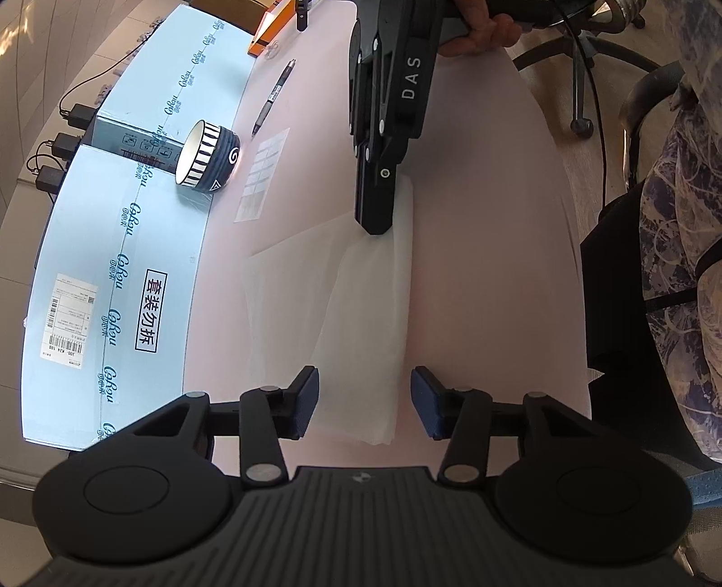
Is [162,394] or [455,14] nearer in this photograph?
[455,14]

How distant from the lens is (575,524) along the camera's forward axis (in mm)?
37

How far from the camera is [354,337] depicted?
0.667ft

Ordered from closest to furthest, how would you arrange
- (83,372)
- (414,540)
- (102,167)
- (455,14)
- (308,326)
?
(414,540)
(455,14)
(308,326)
(83,372)
(102,167)

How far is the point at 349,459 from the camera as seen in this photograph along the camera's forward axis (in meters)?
0.189

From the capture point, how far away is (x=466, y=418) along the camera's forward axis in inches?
3.34

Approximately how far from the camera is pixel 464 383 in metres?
0.150

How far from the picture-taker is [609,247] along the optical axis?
0.971 feet

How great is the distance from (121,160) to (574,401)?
25.07 inches

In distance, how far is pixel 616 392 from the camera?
275 mm

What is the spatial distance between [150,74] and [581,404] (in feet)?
2.604

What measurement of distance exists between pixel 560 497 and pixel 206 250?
54.2 centimetres

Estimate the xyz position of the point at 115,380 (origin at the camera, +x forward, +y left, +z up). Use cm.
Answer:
(39.4, 36.9, -12.9)

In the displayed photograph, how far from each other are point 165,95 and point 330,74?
412mm

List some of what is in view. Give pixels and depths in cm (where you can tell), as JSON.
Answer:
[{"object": "striped bowl", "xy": [210, 156], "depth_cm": 43.3}, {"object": "pen", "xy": [273, 97], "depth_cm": 43.6}, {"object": "large blue carton", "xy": [113, 280], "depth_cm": 41.3}, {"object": "label sheet", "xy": [264, 174], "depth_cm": 37.9}, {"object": "seated person", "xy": [677, 226]}, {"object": "pink table", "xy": [497, 271], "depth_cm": 15.0}]

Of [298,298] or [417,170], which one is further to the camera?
[298,298]

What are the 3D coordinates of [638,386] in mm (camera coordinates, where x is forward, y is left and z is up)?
(250, -284, -94)

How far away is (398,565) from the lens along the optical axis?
0.119 feet
